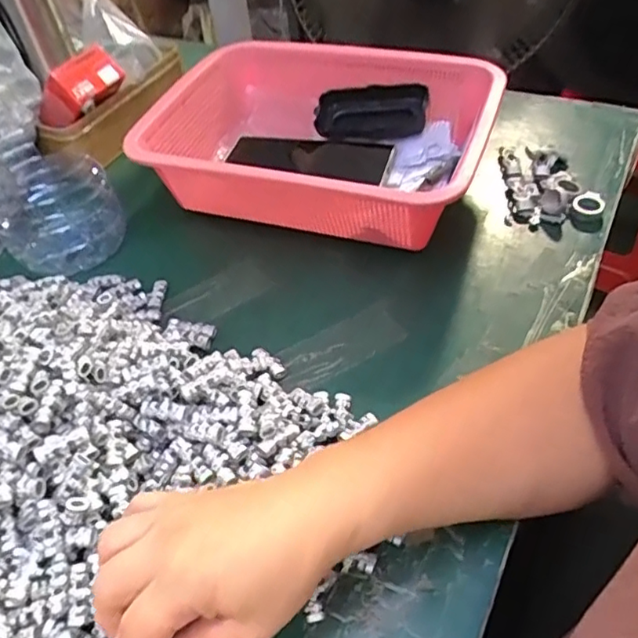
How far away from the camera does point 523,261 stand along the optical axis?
1.600 feet

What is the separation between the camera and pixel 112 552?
28.4 cm

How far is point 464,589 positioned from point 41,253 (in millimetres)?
433

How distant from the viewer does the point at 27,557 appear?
12.34 inches

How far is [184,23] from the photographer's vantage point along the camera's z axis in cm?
187.6

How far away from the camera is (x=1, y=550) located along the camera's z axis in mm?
320

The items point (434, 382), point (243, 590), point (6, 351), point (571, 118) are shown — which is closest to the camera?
point (243, 590)

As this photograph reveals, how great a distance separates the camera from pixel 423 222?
0.449 meters

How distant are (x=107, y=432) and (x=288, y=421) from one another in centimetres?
11.2

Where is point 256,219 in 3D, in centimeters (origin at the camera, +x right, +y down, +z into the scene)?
(-5.6, -9.0, 53.2)

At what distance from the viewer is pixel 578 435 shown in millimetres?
303

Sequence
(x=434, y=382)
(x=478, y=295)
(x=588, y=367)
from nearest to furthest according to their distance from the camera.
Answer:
(x=588, y=367)
(x=434, y=382)
(x=478, y=295)

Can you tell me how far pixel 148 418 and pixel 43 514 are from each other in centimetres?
8.0

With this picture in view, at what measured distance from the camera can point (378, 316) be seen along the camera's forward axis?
46.1cm

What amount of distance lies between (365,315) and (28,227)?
11.81 inches

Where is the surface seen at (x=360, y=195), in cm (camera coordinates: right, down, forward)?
(3.1, -9.3, 44.1)

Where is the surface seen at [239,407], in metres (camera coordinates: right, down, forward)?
(-0.051, 0.057, 0.374)

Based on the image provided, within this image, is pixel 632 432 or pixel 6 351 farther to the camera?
pixel 6 351

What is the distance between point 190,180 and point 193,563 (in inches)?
13.25

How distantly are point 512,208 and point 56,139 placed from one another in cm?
44.5

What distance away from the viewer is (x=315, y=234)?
0.525 metres

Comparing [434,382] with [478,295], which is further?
[478,295]

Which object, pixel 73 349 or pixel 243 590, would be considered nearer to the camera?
pixel 243 590
